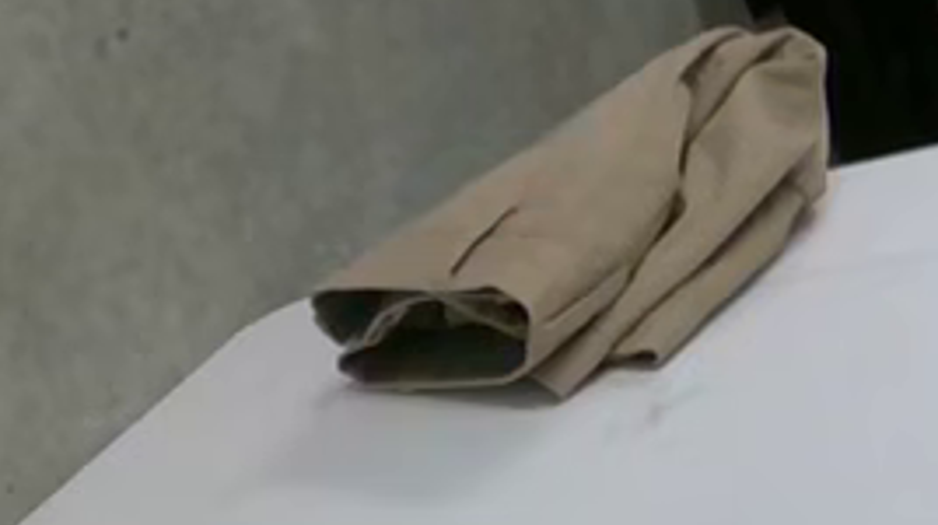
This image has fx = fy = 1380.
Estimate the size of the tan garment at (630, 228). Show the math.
Actual size: about 24.5 cm
Edges: (395, 387), (824, 98)
Apparent size = sqrt((824 - 395)^2 + (387 - 98)^2) = 517 px
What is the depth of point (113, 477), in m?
0.772
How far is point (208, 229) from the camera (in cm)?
93.1
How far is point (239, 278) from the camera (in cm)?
94.8
